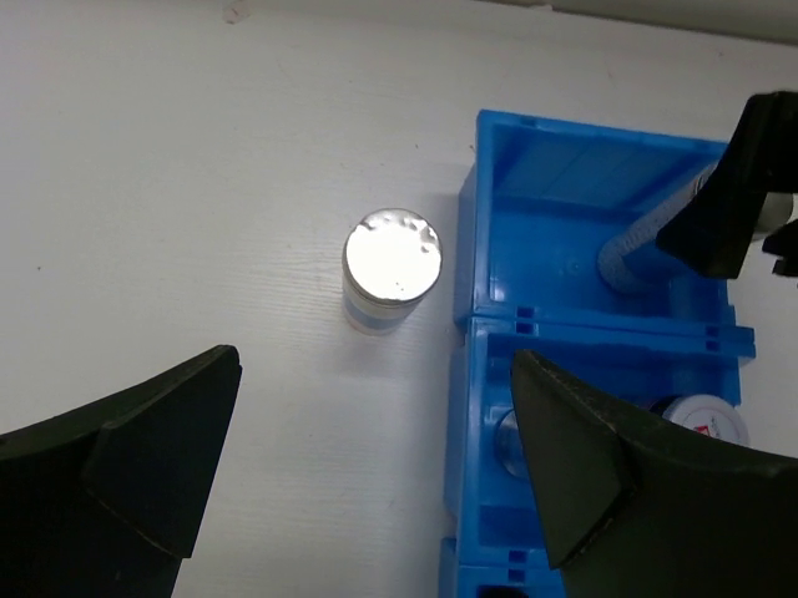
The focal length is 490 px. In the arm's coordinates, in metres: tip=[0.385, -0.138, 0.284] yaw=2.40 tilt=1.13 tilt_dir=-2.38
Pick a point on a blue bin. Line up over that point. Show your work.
Blue bin: at (552, 187)
Where the gripper would land: (340, 398)
Gap right in the picture ≈ 0.184 m
Gap up in the picture ≈ 0.187 m
Picture right, in the arm's axes = (cos(yaw), sin(yaw)) = (cos(2.40), sin(2.40)) = (-0.737, 0.675)
Picture up, in the arm's axes = (-sin(yaw), cos(yaw)) = (-0.675, -0.737)
Move = gap right × picture right + gap up × picture up = 0.184 × (-0.737, 0.675) + 0.187 × (-0.675, -0.737) = (-0.262, -0.014) m
Goal = tip + move = (0.385, -0.138) + (-0.262, -0.014) = (0.123, -0.152) m
Length of the move = √((-0.262)² + (-0.014)²) = 0.262 m
Lined up to begin with (within 0.02 m)? 0.262 ≥ 0.02, so no
